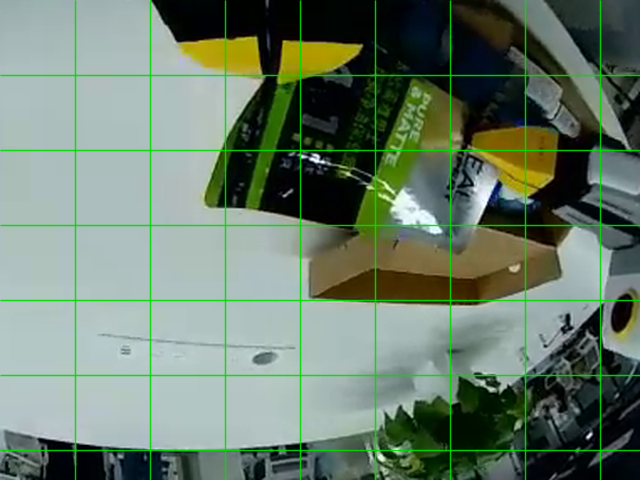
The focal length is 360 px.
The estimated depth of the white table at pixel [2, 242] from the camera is 24.6 cm.
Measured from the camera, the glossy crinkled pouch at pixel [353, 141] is 14.0 cm away.
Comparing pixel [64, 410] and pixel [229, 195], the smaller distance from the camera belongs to pixel [229, 195].
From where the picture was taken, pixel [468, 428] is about 61.1 cm away.
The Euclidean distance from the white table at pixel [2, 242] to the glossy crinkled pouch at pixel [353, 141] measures 34.5 cm.
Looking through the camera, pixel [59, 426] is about 57.2 cm away.
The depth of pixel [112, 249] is 30.0 cm.
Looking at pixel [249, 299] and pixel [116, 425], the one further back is pixel [116, 425].
